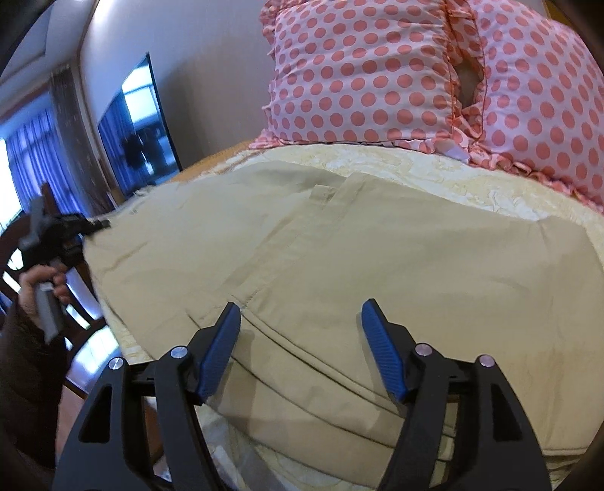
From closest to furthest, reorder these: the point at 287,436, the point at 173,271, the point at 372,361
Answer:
the point at 287,436, the point at 372,361, the point at 173,271

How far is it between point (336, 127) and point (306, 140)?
8.5 centimetres

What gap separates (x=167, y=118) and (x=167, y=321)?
1.199 meters

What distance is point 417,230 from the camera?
16.0cm

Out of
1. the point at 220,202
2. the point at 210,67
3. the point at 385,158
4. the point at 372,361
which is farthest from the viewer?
the point at 210,67

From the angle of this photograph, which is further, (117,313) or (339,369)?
(117,313)

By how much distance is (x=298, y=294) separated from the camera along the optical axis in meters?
0.139

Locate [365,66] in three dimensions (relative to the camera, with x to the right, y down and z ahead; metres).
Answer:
(0.121, -0.337, 0.328)

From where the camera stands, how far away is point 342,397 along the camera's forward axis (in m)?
0.088

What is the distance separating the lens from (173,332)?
13.0 centimetres

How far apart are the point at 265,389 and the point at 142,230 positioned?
277 mm

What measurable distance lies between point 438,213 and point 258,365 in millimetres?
175

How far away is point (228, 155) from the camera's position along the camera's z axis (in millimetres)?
566

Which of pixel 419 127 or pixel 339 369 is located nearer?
pixel 339 369

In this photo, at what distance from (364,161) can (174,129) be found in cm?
105.5

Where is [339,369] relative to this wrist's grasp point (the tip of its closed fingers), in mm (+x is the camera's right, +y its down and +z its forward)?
(17, 22, -31)

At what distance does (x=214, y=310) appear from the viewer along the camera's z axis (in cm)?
14.0

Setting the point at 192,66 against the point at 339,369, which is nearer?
the point at 339,369

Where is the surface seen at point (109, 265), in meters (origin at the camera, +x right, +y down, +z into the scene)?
(-0.231, 0.023, 0.210)

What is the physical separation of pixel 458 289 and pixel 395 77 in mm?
389

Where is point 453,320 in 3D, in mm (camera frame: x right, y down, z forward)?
(83, 40, 103)

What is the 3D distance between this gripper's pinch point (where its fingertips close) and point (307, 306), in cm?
0.4

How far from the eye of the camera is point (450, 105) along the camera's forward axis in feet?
0.968

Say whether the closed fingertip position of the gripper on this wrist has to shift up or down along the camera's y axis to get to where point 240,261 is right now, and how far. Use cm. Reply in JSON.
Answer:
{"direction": "up", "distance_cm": 2.5}

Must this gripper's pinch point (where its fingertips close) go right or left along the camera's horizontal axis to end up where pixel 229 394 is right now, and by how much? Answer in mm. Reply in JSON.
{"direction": "left", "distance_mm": 37}

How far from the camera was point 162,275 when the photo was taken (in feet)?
0.590

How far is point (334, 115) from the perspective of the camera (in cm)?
40.3
